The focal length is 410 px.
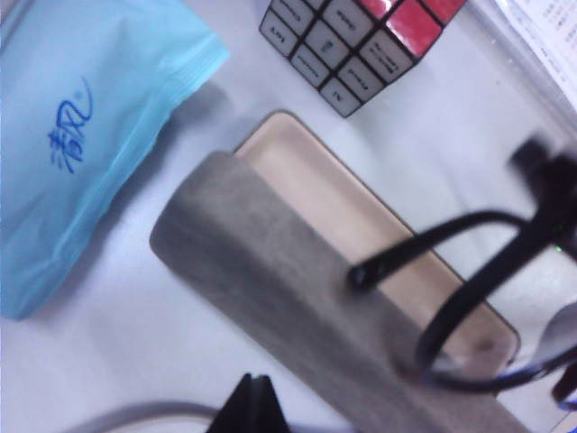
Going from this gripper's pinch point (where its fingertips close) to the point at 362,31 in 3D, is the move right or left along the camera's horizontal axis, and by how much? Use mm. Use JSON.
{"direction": "right", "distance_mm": 33}

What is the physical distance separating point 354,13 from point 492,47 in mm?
126

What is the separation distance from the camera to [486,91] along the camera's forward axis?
223 millimetres

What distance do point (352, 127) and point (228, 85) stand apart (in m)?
0.061

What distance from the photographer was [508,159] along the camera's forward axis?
0.732 feet

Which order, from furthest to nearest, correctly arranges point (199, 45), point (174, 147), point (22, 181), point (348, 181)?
point (348, 181) → point (174, 147) → point (199, 45) → point (22, 181)

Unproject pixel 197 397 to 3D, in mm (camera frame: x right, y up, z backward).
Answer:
(-39, -71, -163)

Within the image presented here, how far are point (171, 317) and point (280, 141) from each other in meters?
0.088

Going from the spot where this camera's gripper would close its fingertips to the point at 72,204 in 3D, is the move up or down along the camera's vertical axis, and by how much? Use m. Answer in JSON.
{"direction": "up", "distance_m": 0.042}

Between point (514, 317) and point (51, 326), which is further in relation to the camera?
point (514, 317)

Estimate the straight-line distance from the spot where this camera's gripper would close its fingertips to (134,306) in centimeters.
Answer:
8.3

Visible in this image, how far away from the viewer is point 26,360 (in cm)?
14.6

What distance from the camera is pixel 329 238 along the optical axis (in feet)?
0.612

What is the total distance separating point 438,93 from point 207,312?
0.518 ft

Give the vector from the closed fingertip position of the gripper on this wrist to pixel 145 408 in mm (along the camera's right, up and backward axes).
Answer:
(-48, -35, -62)

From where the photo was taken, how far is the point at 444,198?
0.208 meters

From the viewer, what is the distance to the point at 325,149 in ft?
0.625

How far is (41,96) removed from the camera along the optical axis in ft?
0.383

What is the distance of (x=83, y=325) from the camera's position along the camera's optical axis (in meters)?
0.153

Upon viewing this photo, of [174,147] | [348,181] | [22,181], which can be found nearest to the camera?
[22,181]

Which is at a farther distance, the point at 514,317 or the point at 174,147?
the point at 514,317

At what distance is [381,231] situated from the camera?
0.641ft

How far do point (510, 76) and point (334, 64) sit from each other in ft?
0.400

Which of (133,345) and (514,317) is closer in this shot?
(133,345)

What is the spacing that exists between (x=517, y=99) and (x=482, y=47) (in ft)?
0.115

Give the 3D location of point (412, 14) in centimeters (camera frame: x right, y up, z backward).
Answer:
(4.0, 6.9, -14.1)

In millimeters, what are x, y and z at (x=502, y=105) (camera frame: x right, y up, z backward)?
(113, 61, -225)
